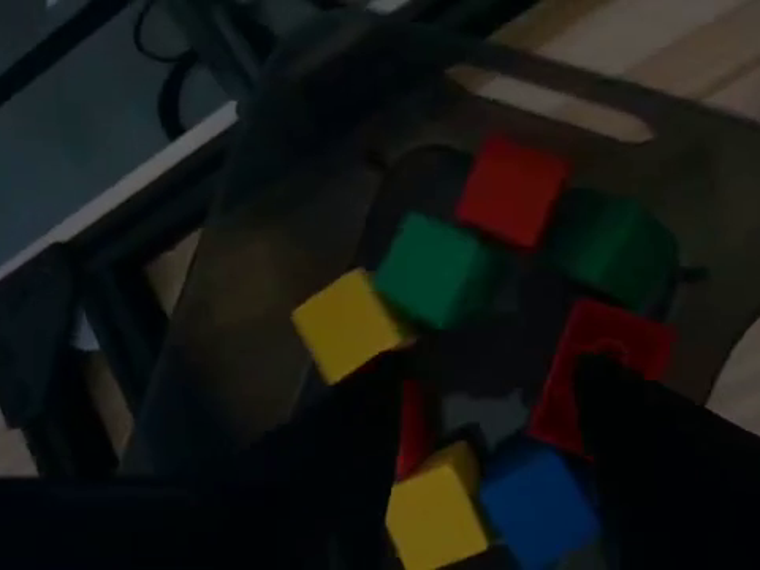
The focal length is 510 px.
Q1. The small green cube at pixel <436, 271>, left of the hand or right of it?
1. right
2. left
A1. 2.

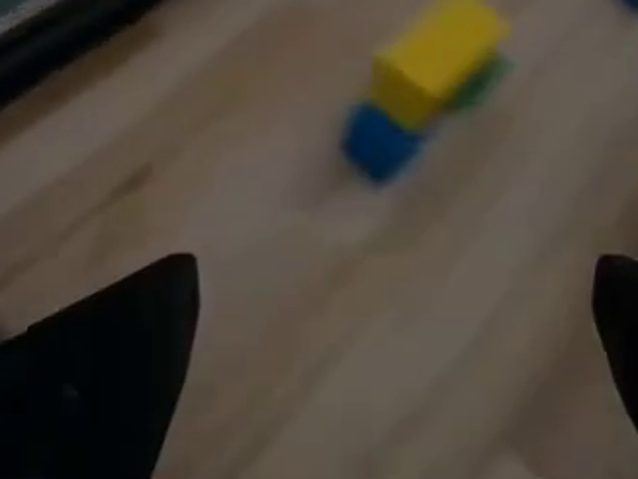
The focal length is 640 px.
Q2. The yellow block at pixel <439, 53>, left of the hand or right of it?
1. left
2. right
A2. 2.

